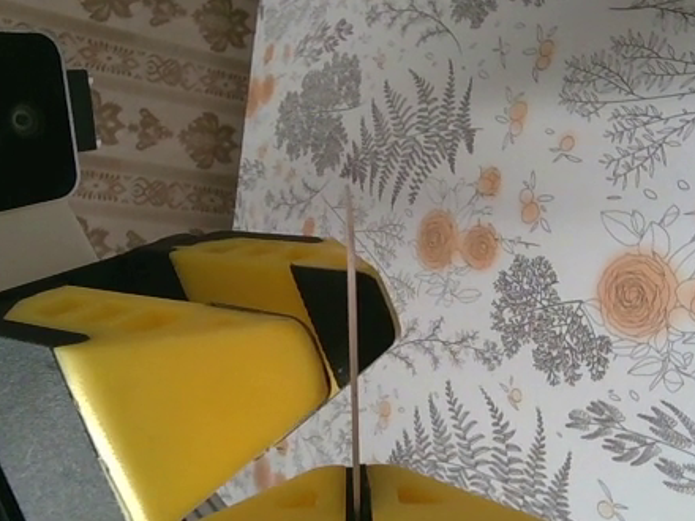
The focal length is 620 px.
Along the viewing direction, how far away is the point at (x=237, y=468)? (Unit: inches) Around 3.9 in.
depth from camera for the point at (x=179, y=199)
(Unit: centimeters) Close to 74.0 cm.
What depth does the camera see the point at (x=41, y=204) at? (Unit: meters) 0.161 m from the camera.
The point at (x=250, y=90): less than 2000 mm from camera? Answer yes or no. Yes
